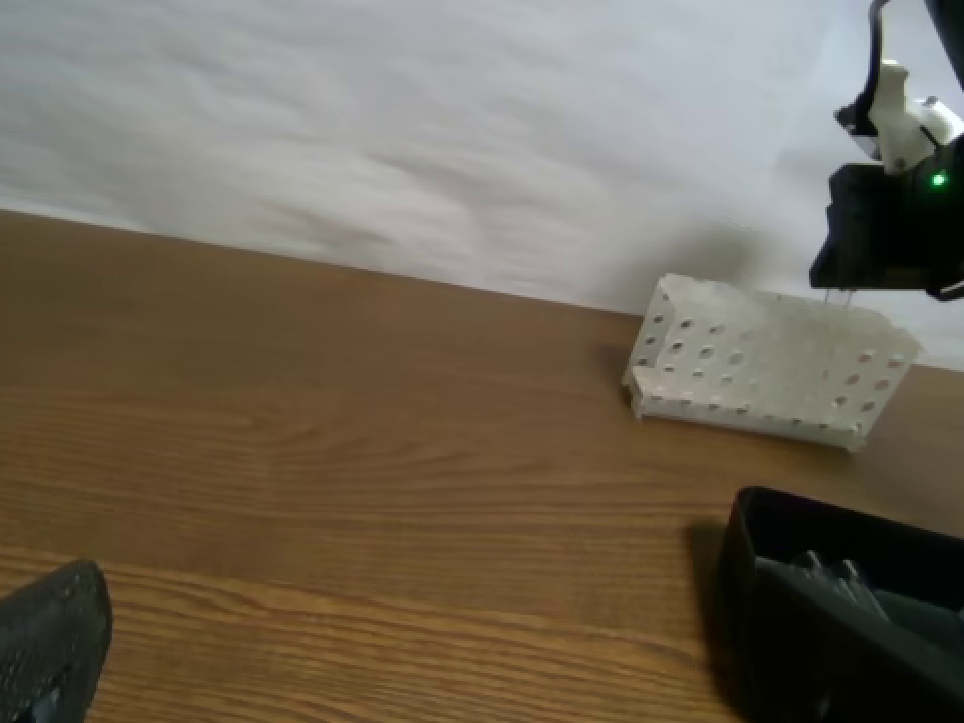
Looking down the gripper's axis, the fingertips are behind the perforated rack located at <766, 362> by 0.357 metres.
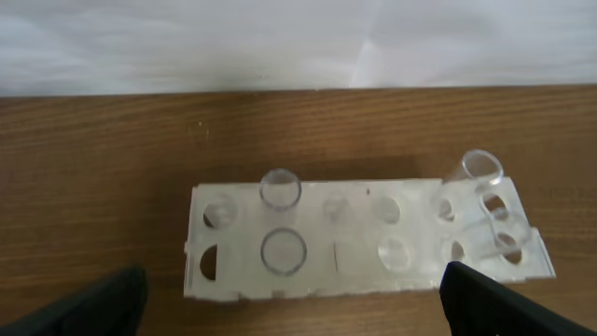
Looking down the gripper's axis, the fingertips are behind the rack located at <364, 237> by 0.054 metres.
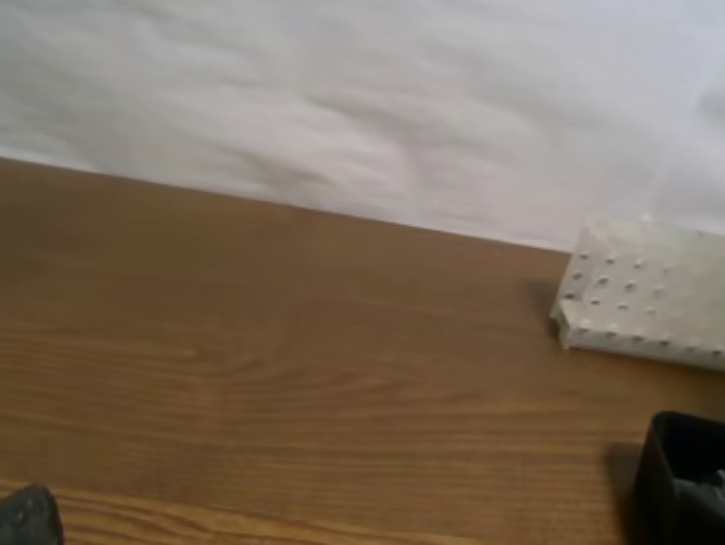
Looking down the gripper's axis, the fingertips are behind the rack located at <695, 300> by 0.358 metres.
